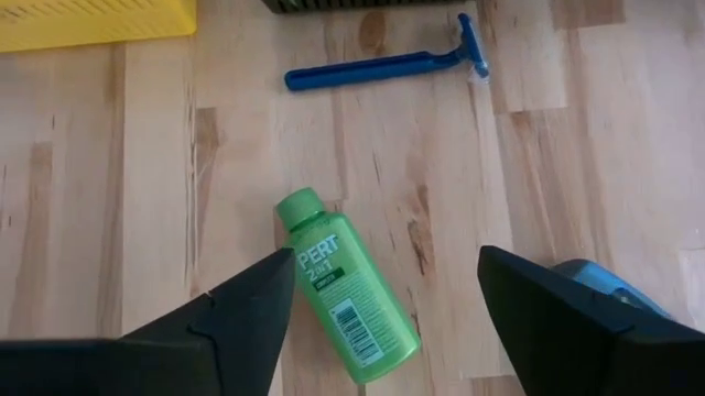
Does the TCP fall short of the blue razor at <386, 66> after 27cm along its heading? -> nope
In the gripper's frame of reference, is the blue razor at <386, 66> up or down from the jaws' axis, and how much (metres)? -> 0.055m up
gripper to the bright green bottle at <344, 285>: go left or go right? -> left
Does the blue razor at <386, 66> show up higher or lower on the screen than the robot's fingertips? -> higher
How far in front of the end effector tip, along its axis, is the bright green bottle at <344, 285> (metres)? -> 0.049m
